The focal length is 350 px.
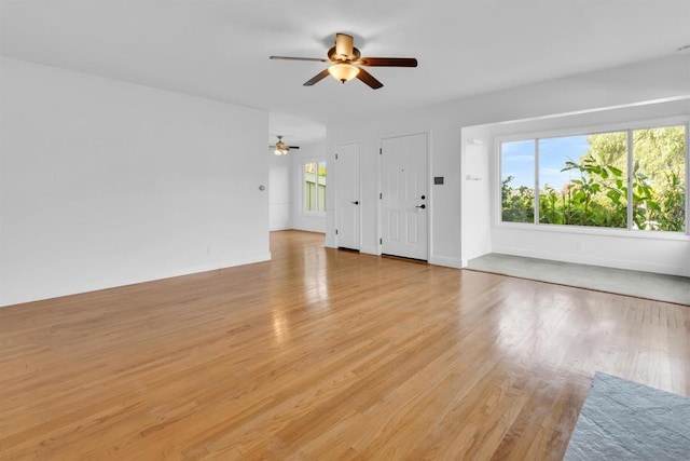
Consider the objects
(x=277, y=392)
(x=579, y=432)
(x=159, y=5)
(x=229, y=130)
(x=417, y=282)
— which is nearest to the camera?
(x=579, y=432)

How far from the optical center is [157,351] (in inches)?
105

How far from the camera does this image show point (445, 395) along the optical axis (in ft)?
6.72

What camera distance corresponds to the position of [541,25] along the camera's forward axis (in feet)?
10.1

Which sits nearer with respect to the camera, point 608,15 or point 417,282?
point 608,15

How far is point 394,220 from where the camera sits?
6414 millimetres

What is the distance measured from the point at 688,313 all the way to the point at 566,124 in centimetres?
346

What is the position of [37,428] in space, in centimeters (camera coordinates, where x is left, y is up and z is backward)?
(155, -100, -178)

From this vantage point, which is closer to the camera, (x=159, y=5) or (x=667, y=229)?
(x=159, y=5)

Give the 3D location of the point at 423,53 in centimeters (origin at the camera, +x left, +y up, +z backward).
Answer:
(-81, 182, -364)

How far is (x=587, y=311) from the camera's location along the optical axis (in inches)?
136

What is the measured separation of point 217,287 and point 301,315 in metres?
1.63

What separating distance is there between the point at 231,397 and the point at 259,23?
2.92 metres

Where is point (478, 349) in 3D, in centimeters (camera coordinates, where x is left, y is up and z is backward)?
(-99, -89, -264)

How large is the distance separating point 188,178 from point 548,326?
488 cm

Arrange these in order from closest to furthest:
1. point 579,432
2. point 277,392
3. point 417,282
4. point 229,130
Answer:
point 579,432, point 277,392, point 417,282, point 229,130

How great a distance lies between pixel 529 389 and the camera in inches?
83.1

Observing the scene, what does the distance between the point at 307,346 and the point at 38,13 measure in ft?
11.3

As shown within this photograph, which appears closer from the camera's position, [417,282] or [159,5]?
[159,5]

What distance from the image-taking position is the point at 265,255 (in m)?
6.29

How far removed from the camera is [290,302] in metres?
3.81

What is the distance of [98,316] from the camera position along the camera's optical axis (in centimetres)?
344

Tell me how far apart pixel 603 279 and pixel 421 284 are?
243 cm
